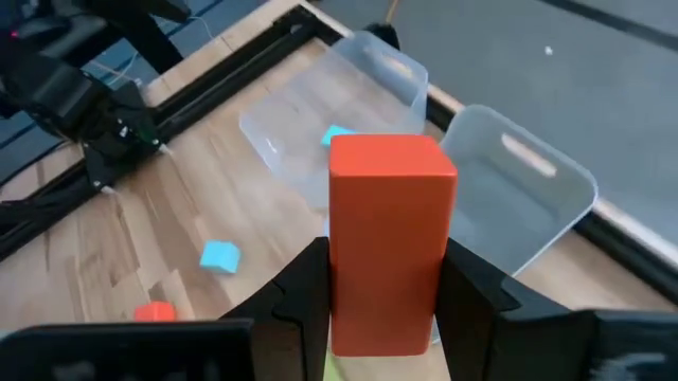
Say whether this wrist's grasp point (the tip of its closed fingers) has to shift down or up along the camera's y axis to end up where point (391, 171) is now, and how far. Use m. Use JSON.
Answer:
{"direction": "up", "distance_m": 0.023}

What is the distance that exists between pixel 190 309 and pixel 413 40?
1.817 metres

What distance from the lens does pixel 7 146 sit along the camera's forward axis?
242.3cm

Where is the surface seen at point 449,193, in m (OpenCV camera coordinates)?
(0.024, 0.000, 0.080)

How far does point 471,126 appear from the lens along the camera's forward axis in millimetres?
344

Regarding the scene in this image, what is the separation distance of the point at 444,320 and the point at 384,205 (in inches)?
1.17

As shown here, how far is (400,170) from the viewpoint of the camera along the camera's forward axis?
0.260 ft

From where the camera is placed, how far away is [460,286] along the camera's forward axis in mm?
71

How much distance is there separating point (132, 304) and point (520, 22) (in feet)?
6.489

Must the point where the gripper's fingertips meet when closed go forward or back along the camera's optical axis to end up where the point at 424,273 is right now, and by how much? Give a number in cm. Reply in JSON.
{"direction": "back", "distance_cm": 2.0}

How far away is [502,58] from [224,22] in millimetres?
1909

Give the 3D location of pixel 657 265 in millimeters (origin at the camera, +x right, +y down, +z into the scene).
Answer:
(260, 62, 285)

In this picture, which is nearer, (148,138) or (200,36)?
(148,138)

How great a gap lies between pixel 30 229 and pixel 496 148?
27.02 inches

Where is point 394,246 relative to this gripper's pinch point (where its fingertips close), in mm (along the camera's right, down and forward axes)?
(1, -5, -24)

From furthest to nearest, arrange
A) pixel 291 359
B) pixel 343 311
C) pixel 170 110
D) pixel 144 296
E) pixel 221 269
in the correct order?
pixel 170 110 → pixel 144 296 → pixel 221 269 → pixel 343 311 → pixel 291 359

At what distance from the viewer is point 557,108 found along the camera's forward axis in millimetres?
1398

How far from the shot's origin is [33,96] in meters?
0.414

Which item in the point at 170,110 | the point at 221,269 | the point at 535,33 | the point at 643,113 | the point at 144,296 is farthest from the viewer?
the point at 535,33

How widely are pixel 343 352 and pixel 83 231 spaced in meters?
0.584

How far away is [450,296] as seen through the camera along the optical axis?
0.075 m

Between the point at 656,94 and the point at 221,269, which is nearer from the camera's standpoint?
the point at 221,269

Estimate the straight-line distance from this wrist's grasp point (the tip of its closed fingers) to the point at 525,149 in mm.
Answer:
263

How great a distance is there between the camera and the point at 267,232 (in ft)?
1.412

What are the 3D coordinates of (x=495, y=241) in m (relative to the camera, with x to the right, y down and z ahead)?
(0.149, 0.051, 0.344)

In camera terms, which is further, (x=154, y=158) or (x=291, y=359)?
(x=154, y=158)

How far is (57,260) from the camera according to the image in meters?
0.507
